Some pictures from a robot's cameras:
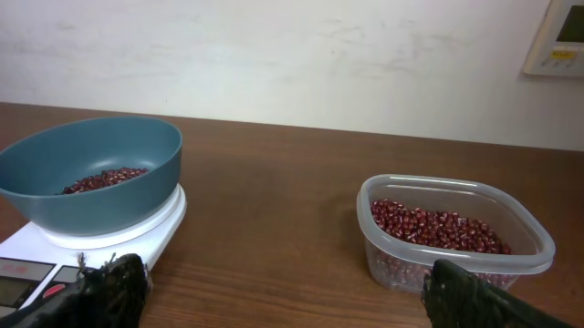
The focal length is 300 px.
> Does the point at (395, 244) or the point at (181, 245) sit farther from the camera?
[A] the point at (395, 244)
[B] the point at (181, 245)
B
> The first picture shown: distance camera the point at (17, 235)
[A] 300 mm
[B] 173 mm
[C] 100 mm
A
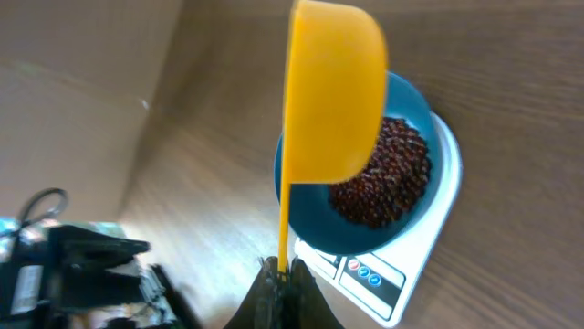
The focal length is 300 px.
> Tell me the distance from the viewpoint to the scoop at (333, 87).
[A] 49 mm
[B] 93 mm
B
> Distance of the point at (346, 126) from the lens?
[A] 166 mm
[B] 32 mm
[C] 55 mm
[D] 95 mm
D
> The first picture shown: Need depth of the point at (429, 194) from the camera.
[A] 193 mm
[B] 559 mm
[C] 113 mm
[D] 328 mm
D
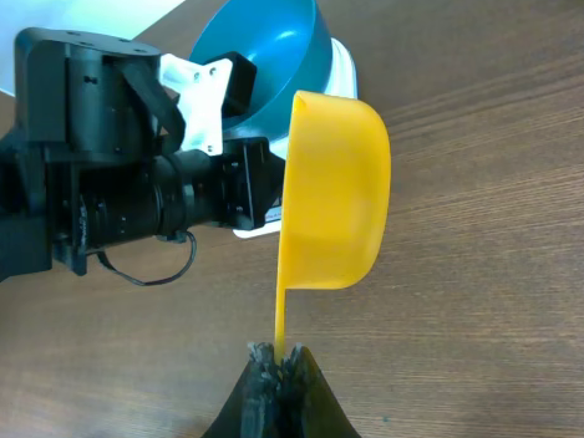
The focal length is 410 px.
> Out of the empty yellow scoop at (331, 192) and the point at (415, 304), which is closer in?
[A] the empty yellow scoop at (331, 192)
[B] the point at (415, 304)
A
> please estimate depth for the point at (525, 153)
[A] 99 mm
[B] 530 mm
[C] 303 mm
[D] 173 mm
C
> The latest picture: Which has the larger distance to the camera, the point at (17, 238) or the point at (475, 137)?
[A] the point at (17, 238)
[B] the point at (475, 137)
B
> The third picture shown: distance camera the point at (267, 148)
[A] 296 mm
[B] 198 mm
A
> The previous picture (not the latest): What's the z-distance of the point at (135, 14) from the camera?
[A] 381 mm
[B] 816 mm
B
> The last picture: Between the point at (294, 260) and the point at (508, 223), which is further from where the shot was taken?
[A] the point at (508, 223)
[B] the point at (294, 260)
A
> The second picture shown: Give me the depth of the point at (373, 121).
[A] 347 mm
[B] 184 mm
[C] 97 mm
C
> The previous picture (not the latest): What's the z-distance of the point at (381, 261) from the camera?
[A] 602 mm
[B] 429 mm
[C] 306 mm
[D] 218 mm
C
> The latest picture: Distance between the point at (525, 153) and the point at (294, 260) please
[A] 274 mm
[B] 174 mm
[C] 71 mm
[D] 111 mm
A
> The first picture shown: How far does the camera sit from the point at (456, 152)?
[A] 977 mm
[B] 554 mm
B
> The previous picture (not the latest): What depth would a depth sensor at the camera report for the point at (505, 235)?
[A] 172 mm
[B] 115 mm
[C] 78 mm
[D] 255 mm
D
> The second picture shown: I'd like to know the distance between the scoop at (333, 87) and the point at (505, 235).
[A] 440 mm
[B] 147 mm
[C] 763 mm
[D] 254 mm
D
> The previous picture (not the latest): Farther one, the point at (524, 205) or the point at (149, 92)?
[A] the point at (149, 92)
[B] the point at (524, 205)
A
